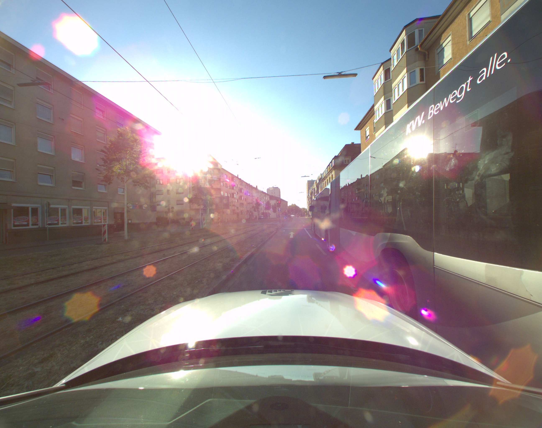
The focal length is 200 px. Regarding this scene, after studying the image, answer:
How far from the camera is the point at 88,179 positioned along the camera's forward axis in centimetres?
2068

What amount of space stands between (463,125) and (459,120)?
0.09m

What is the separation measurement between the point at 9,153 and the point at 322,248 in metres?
23.3

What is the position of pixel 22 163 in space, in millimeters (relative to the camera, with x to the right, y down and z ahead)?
(-19479, -3769, 15678)

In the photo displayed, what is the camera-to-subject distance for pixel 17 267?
21.7ft

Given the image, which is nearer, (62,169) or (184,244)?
(184,244)

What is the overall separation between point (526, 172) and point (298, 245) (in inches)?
362

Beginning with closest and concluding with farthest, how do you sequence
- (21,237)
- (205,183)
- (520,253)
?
(520,253)
(21,237)
(205,183)

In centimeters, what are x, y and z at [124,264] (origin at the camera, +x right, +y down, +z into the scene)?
(-502, 169, 677)

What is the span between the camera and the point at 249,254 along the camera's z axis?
287 inches

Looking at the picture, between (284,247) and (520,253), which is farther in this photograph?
(284,247)

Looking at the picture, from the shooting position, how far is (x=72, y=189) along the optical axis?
1919 centimetres

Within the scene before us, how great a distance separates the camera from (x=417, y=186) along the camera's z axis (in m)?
3.67

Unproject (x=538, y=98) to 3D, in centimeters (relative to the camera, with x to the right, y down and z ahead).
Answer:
(147, -63, 113)

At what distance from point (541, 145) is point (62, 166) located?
27.2 metres

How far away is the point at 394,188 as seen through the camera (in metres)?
6.50

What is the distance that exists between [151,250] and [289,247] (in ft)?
21.7

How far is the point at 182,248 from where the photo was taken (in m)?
9.85

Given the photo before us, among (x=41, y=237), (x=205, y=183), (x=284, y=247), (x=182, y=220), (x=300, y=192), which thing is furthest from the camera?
(x=300, y=192)

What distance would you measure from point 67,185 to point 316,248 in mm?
23553

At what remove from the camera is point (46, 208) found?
55.2ft

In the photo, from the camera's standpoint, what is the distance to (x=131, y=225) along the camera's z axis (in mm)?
26126

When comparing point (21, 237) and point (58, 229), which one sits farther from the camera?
point (58, 229)
